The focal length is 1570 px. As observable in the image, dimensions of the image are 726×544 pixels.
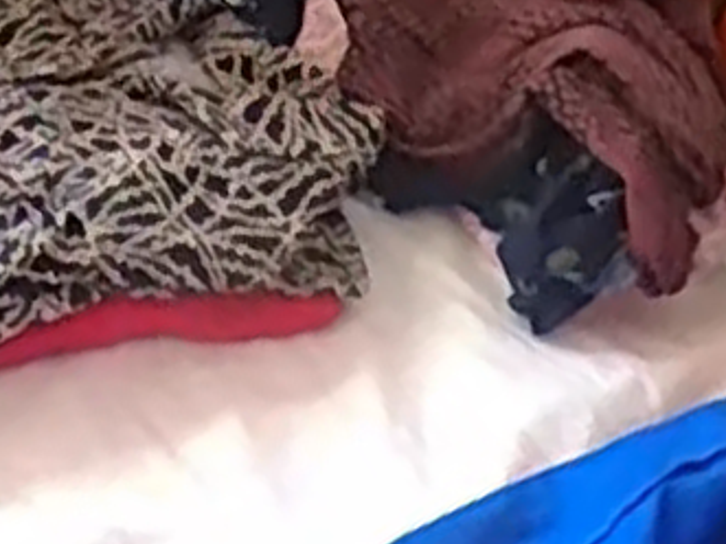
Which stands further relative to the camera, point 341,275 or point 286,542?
point 341,275

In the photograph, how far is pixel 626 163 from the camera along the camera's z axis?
0.75 m

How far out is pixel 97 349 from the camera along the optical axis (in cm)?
68.6

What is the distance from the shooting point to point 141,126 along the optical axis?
74.6cm

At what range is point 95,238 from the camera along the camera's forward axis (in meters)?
0.67

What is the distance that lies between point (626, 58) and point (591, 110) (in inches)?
1.19

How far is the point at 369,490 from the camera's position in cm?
66.4

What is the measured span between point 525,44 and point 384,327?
0.566 feet

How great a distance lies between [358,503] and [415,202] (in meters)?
0.20

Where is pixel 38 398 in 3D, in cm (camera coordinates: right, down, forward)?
(-13.8, 5.4, 66.4)

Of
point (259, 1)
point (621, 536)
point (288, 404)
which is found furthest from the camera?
point (259, 1)

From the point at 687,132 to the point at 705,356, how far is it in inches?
4.17

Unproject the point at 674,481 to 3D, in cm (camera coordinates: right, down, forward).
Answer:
(12.2, 8.2, 64.0)

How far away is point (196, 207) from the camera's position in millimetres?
707

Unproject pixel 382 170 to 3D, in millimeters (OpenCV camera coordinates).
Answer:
(10, -52, 804)

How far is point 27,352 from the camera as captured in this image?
66.9cm

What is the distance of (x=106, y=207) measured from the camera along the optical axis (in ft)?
2.25

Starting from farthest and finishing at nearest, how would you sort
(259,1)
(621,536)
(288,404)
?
(259,1) → (288,404) → (621,536)

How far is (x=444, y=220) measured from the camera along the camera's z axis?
823 millimetres

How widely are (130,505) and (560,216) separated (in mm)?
247

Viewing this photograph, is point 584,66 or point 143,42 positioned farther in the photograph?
point 143,42

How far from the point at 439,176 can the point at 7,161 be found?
0.727ft
